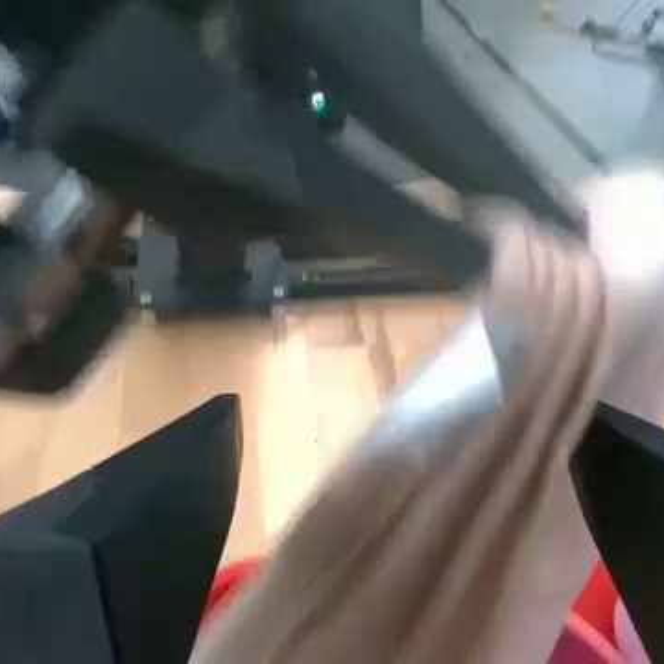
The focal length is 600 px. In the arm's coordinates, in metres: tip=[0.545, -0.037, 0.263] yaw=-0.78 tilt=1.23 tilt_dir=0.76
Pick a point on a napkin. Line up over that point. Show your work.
Napkin: at (533, 386)
Going straight down, the gripper lands: below the picture
Offset right in the picture ~ 0.018 m
Offset up in the picture ~ -0.004 m
Picture right, in the arm's axes = (cos(yaw), sin(yaw)) = (cos(-0.78), sin(-0.78)) = (0.711, -0.703)
Picture up, in the arm's axes = (-sin(yaw), cos(yaw)) = (0.703, 0.711)
Move = offset right * picture right + offset up * picture up = 0.018 * (0.711, -0.703) + (-0.004) * (0.703, 0.711) = (0.010, -0.015) m
Goal = tip + move = (0.545, -0.037) + (0.010, -0.015) = (0.555, -0.052) m
Distance to move = sqrt(0.010**2 + (-0.015)**2) = 0.018 m
Lined up already (within 0.02 m)? 0.018 < 0.02, so yes
